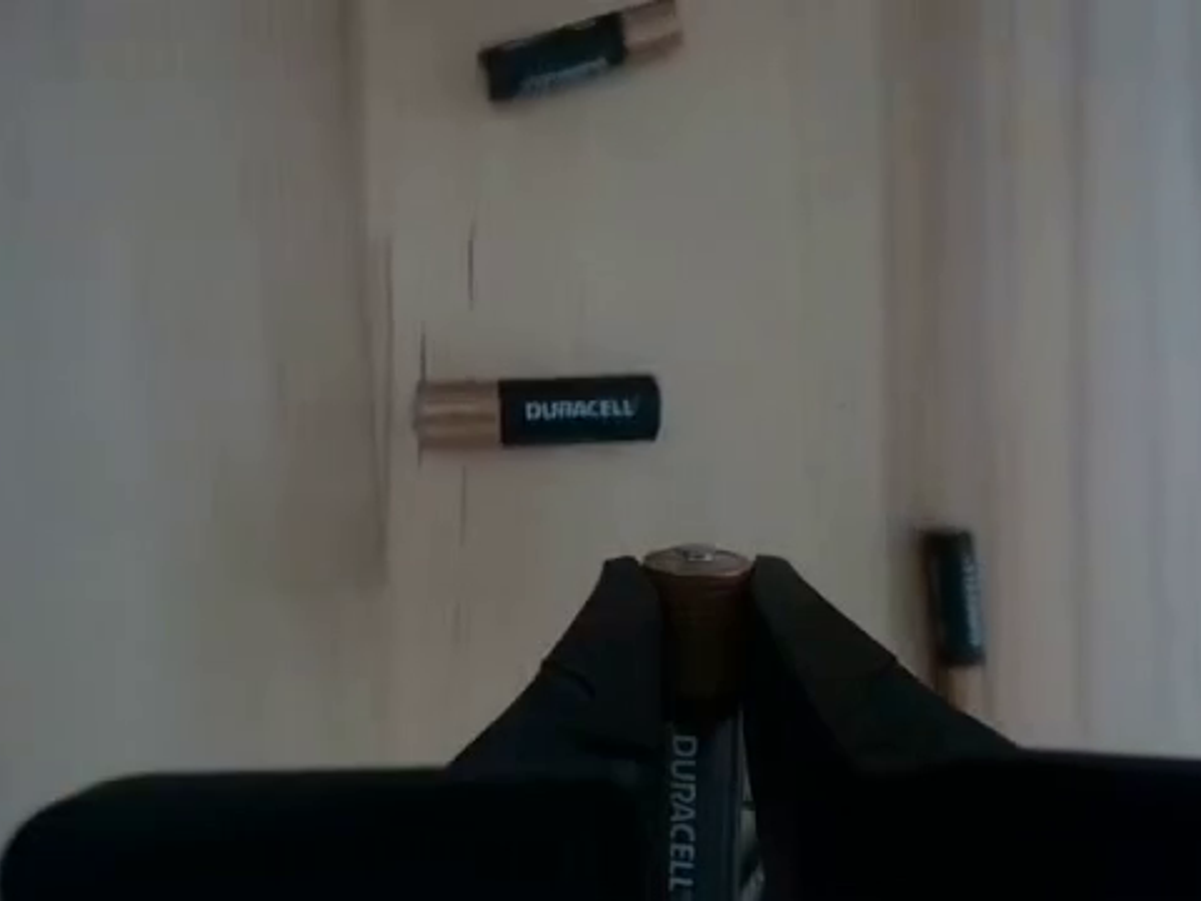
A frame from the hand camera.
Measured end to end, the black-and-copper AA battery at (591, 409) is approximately 0.05 metres.
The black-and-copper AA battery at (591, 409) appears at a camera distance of 0.16 metres.
